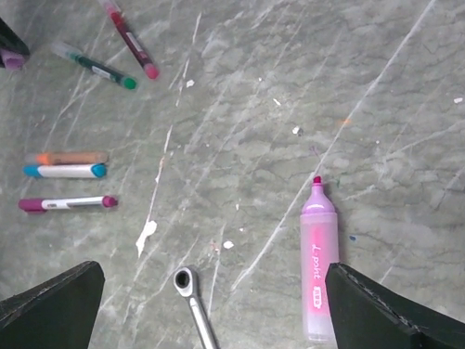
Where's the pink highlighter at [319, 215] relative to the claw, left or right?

Right!

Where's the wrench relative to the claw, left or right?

Left!

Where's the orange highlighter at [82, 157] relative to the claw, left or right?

Left!

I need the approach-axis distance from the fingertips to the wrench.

Estimated 8.7 cm.

